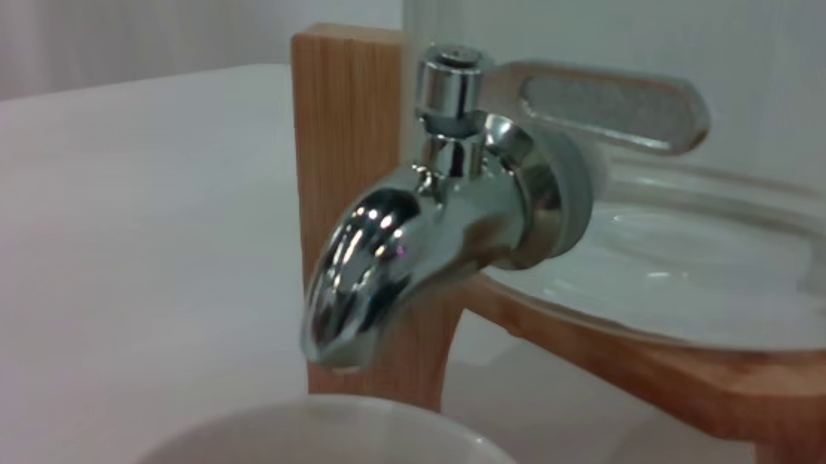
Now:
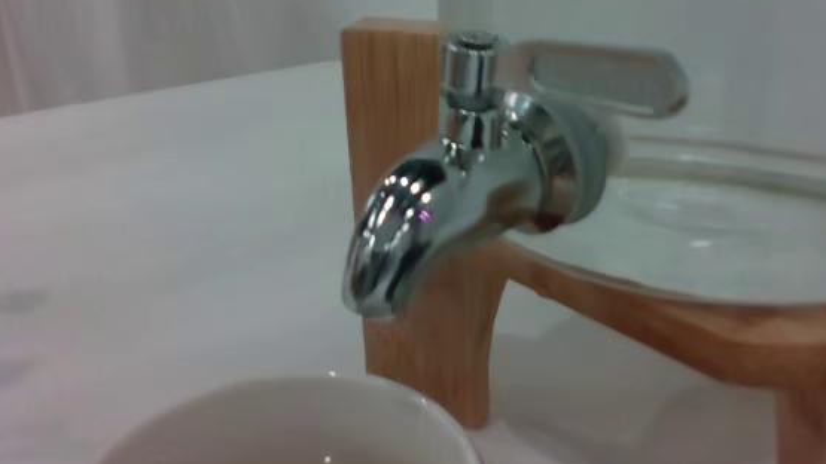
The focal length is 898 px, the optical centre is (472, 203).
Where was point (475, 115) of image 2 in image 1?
[455, 140]
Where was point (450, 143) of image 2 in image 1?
[424, 171]
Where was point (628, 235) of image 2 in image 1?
[610, 272]
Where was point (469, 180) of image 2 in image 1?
[445, 213]
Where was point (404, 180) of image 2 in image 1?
[373, 213]
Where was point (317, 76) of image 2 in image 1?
[251, 80]
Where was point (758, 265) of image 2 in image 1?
[748, 307]
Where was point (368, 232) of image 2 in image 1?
[333, 270]
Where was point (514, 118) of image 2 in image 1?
[490, 141]
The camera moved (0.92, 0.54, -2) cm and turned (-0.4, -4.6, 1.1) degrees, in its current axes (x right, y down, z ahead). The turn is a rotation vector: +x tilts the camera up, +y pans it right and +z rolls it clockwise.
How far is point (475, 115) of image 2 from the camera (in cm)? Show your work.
Same point in image 1: (455, 140)
Lens distortion: small
Without the rotation = (455, 140) rotated by (0.4, 4.6, -1.1) degrees = (526, 133)
Shift in x = 526 - 475 = 51 px
Pixels from centre = 526 - 472 = 54 px
Depth = (focal length * move right - pixels from centre * move ahead) / shift = (898 * 0.92 - 54 * (-2)) / 51 = (826.16 - (-108)) / 51 = 934.16 / 51 = 18.3 cm
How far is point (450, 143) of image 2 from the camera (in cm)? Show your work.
Same point in image 1: (424, 171)
Lens distortion: small
Without the rotation = (424, 171) rotated by (0.4, 4.6, -1.1) degrees = (495, 165)
Shift in x = 495 - 450 = 45 px
Pixels from centre = 495 - 472 = 23 px
Depth = (focal length * move right - pixels from centre * move ahead) / shift = (898 * 0.92 - 23 * (-2)) / 45 = (826.16 - (-46)) / 45 = 872.16 / 45 = 19.4 cm
